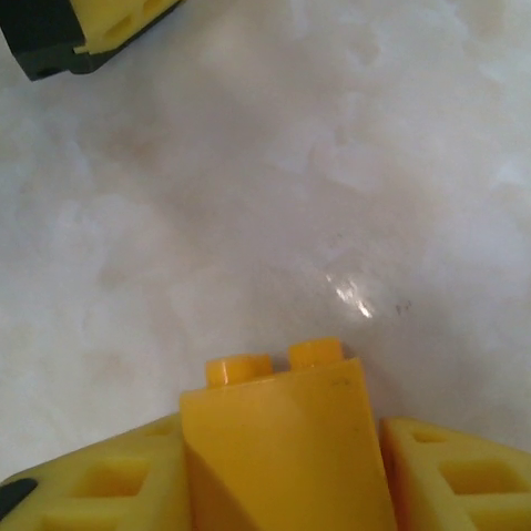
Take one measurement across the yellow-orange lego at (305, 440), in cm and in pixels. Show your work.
True size ≈ 3.2 cm
Opposite edges: (187, 453), (375, 433)
Apparent size = √((375 - 187)² + (453 - 433)²) = 189 px
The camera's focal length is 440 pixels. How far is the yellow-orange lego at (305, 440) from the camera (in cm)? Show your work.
Depth = focal length × true size / apparent size = 440 × 3.2 / 189 = 7.4 cm
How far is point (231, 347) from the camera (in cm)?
11.0
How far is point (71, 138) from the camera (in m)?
0.13
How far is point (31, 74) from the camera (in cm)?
11.0
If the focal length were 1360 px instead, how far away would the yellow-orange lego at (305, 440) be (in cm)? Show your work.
Depth = focal length × true size / apparent size = 1360 × 3.2 / 189 = 23.0 cm
